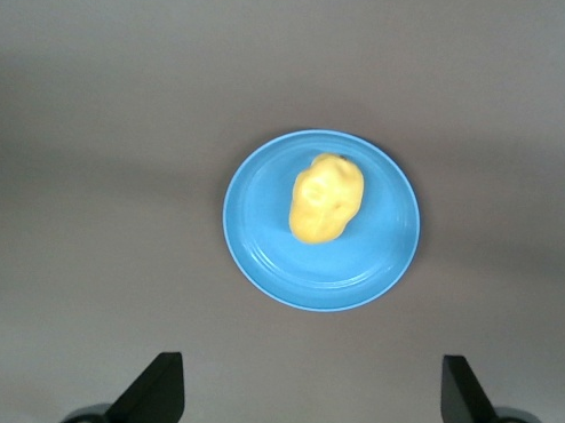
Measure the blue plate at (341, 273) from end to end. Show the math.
Real size: about 20.3 cm
Endpoints: (223, 220), (419, 220)
Size in the image = 419 - 223 = 196 px
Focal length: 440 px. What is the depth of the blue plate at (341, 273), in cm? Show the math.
Distance = focal length * real size / size in the image = 440 * 20.3 / 196 = 45.6 cm
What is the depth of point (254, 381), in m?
0.56
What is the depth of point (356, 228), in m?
0.47
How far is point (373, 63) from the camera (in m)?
0.42
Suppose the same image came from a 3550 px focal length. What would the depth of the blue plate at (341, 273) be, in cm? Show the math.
Distance = focal length * real size / size in the image = 3550 * 20.3 / 196 = 367.7 cm
